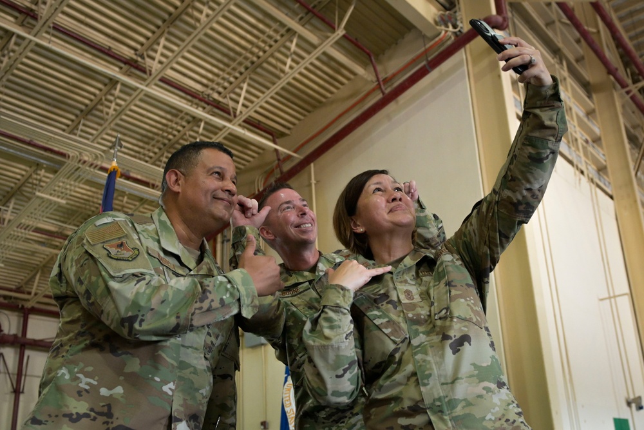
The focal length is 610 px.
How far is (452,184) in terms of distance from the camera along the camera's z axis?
5.57m

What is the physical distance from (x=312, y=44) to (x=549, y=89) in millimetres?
5096

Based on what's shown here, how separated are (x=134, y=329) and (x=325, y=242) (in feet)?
16.7

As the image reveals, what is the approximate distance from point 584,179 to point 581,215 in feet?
2.13

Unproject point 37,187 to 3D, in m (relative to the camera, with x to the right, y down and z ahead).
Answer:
(-3.65, -0.35, 7.86)

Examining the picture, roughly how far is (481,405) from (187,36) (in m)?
5.59

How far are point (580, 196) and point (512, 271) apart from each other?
2260mm

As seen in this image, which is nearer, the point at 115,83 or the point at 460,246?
the point at 460,246

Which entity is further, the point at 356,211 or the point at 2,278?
the point at 2,278

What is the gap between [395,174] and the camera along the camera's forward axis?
20.6ft

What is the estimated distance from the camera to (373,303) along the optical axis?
206 cm

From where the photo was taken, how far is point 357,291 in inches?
83.4

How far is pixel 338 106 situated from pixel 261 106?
3.07 feet

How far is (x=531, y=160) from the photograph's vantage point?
1.82m

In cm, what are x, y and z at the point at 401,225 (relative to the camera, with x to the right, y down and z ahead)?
(29, 4, 225)

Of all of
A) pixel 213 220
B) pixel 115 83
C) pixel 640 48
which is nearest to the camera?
pixel 213 220

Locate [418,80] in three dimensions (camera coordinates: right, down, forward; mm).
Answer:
(986, -1370, 6246)

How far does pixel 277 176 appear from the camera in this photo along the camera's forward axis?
8.04 meters

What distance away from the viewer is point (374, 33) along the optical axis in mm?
6852

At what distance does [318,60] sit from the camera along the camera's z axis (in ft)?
22.9

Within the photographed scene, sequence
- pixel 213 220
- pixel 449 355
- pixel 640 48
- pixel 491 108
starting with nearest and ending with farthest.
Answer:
pixel 449 355, pixel 213 220, pixel 491 108, pixel 640 48

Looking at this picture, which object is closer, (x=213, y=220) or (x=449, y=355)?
(x=449, y=355)

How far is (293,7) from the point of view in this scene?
20.7 ft
